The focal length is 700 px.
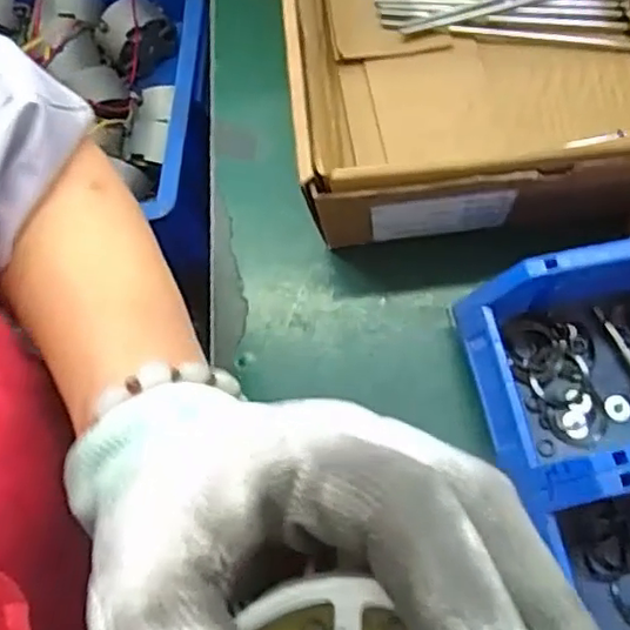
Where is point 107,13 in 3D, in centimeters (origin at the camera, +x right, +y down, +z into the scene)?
(-22.6, -33.4, 74.6)

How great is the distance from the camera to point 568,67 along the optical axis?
0.446 metres

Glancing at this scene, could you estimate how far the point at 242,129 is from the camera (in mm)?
467

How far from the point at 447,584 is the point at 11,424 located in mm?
178

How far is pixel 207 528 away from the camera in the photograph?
0.175 metres

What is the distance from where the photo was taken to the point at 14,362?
267 millimetres

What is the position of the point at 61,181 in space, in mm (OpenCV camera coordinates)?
(-105, -58, 295)

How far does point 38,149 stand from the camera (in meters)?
0.278

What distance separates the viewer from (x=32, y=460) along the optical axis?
10.34 inches

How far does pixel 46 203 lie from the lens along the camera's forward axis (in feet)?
0.955

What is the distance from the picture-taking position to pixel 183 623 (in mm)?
141

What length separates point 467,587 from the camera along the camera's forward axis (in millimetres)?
135

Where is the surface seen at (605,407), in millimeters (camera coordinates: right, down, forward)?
(168, 51, 402)
